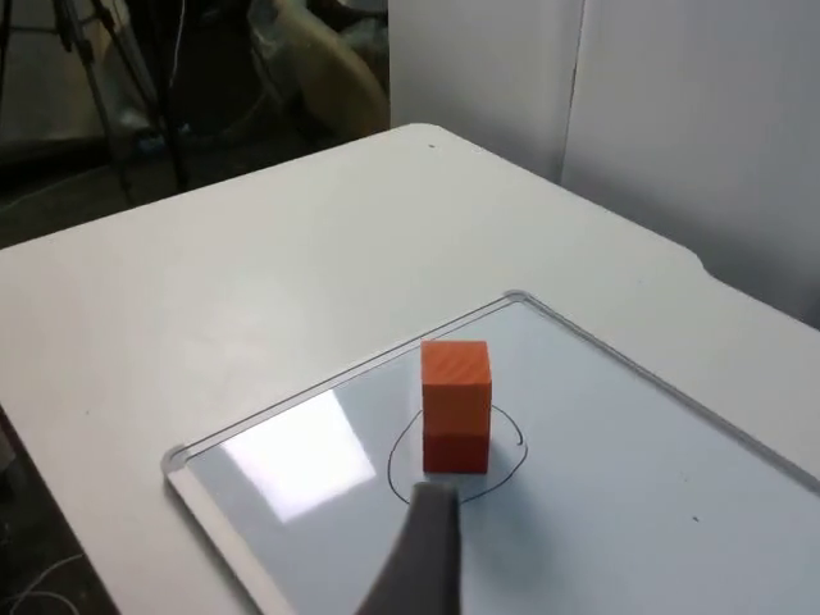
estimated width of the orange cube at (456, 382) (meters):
0.05
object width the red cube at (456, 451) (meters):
0.05
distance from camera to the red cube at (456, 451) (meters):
0.58
